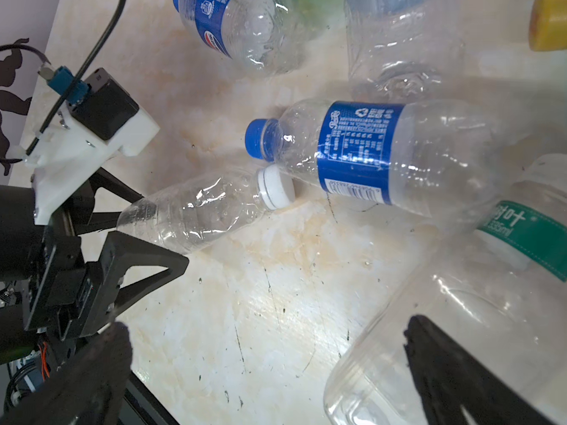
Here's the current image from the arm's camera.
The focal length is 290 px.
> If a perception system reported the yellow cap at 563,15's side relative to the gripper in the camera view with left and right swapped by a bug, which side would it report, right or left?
left
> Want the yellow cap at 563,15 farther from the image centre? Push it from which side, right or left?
left
